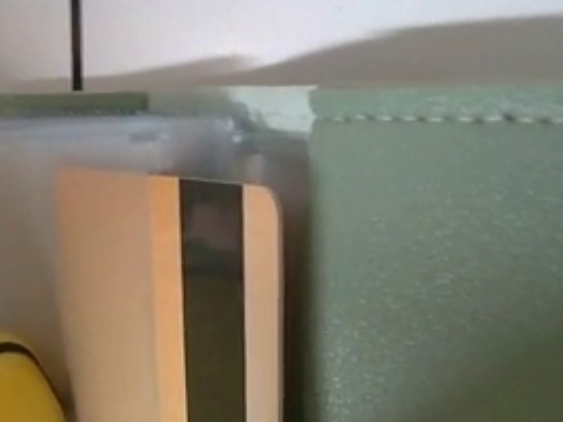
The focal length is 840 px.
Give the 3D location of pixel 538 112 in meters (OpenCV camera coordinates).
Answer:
(0.021, -0.008, 0.068)

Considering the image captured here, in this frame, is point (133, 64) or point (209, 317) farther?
point (133, 64)

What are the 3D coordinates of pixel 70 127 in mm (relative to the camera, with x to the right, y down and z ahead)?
(-32, -12, 127)

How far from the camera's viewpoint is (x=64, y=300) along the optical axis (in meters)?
0.128

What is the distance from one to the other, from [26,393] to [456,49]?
0.260 feet

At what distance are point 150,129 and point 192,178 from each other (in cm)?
1.6

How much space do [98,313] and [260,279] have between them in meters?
0.039

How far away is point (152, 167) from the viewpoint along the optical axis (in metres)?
0.107

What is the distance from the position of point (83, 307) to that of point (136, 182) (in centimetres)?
2.5

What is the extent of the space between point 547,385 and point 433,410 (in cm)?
1.2

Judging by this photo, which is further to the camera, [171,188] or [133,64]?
[133,64]

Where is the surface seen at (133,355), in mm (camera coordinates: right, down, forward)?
(-20, 20, 111)

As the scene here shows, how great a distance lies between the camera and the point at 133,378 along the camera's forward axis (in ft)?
0.365

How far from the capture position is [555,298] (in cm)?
6.7

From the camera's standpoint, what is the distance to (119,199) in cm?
11.1

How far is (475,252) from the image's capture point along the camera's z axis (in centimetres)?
7.3

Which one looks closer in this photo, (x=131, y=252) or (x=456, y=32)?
(x=456, y=32)

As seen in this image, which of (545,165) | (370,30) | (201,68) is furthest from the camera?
(201,68)

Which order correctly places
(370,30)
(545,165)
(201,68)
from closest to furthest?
(545,165) < (370,30) < (201,68)

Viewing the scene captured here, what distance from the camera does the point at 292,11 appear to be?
0.333ft

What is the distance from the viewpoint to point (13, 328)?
14.7 centimetres

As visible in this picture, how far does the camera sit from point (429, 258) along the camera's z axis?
76 millimetres
